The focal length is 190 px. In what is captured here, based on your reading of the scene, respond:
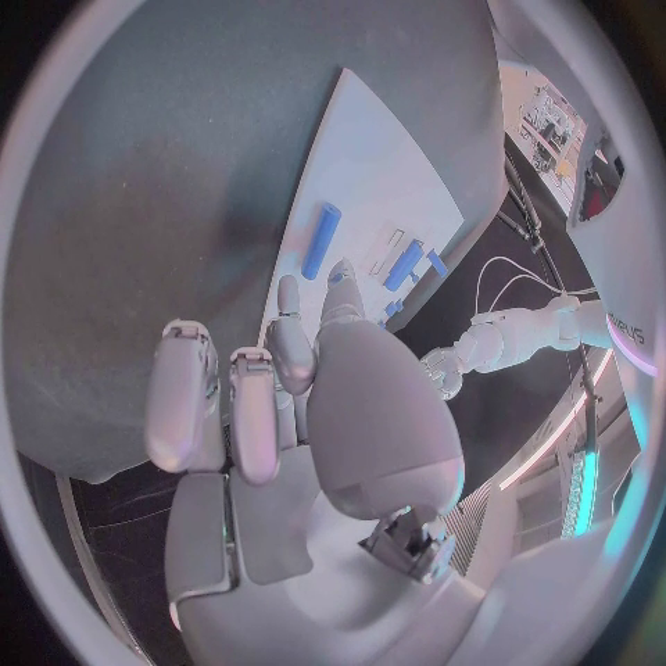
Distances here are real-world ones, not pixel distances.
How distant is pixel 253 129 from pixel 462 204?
1.143 feet

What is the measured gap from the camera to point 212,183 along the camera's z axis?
71mm

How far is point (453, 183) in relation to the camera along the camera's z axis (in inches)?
7.44

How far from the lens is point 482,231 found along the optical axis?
1.705 feet

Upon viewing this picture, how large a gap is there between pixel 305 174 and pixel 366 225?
0.08 meters

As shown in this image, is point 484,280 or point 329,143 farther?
point 484,280

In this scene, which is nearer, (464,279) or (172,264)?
(172,264)

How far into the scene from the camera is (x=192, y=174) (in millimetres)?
61

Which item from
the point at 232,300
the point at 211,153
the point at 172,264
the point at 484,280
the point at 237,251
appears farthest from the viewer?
the point at 484,280

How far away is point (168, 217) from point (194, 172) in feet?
0.07

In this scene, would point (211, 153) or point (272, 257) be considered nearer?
point (211, 153)

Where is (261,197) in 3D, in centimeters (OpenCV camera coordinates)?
(-3.7, -6.2, 9.4)

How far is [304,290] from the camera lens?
0.586 feet

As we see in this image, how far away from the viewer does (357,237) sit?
0.550 feet

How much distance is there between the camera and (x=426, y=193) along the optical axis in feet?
0.57

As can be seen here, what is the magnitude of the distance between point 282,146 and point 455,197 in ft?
0.91

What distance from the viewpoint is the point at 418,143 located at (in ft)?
0.38

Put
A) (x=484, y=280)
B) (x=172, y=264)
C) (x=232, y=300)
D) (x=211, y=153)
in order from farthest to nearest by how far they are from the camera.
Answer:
(x=484, y=280) > (x=232, y=300) > (x=172, y=264) > (x=211, y=153)

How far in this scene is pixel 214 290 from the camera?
0.387 ft

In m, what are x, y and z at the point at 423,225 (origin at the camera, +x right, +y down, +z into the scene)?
(0.134, -0.117, 0.221)

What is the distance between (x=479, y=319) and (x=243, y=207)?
0.50 m

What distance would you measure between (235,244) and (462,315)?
0.88m

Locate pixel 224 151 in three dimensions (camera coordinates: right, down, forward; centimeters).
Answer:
(-4.7, -6.7, 6.4)
